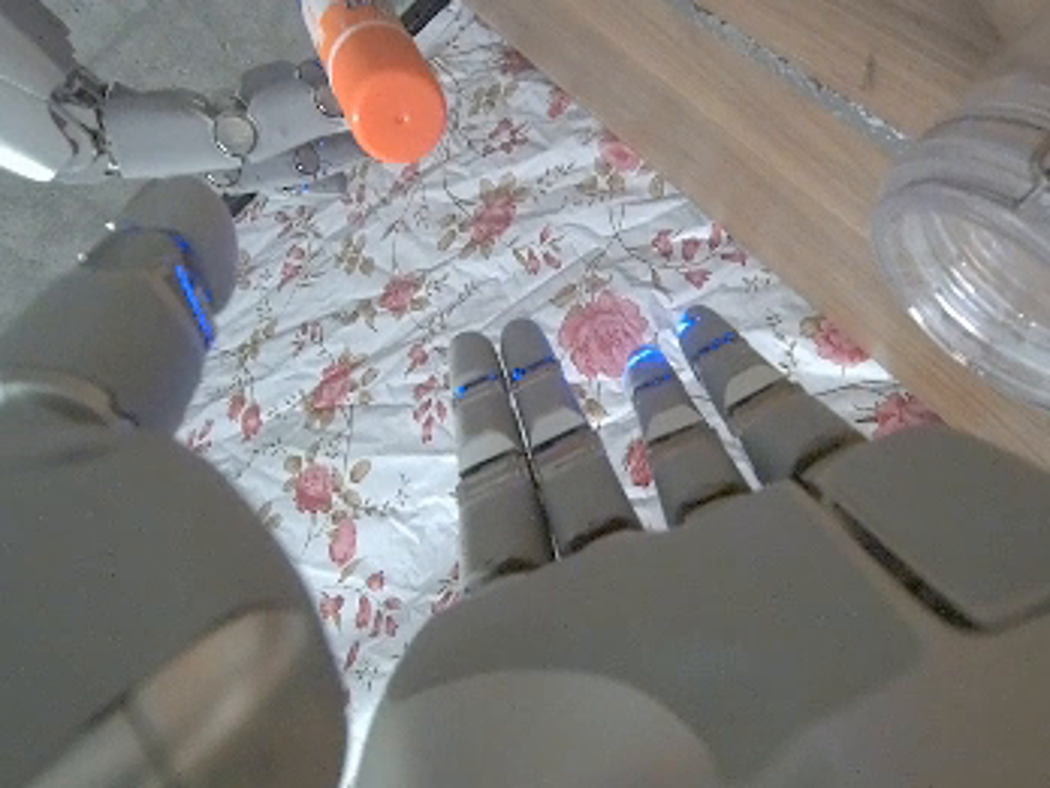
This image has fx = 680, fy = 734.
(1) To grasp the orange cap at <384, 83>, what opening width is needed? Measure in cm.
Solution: 2.4
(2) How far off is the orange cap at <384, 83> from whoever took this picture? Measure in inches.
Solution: 6.8
